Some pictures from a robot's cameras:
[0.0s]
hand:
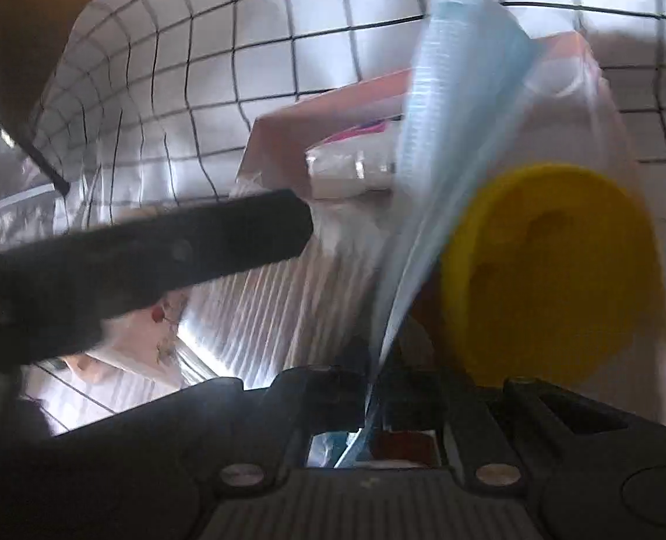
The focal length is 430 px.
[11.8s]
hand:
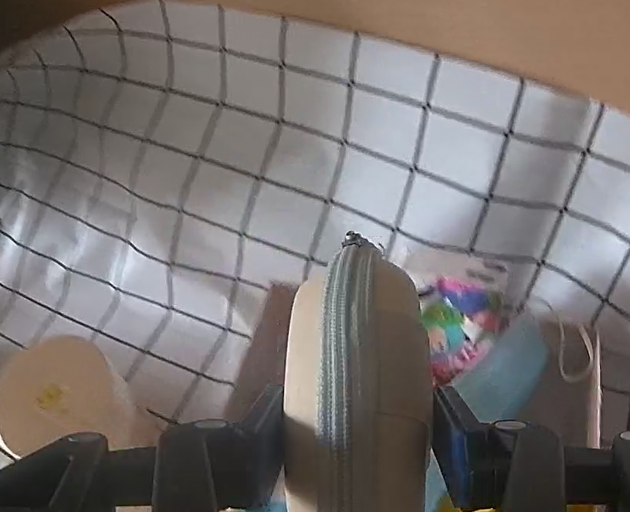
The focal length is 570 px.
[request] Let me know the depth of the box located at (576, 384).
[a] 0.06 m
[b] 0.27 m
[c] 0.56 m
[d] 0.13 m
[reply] b
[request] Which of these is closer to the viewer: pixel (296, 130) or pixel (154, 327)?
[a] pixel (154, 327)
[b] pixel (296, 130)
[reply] b
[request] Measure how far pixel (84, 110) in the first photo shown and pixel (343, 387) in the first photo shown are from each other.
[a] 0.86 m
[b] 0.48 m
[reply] b
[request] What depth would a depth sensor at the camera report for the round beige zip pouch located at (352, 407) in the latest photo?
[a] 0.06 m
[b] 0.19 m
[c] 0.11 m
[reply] c
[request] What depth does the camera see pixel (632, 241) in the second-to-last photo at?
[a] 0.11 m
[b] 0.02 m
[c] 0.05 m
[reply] a
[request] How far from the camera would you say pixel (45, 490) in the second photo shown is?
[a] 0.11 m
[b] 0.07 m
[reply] b
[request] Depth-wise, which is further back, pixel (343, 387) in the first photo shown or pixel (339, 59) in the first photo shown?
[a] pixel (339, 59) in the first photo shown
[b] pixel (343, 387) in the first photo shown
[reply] a
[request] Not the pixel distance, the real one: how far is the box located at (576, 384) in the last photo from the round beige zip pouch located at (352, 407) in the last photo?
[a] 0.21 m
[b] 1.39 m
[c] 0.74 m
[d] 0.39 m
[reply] a
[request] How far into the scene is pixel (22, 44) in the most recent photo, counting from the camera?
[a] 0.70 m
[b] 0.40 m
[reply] b
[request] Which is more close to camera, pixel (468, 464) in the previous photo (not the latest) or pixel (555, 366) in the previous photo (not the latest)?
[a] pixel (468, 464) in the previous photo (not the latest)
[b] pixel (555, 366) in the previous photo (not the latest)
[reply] a
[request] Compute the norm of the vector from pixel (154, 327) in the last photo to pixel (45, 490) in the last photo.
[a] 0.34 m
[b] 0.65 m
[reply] a
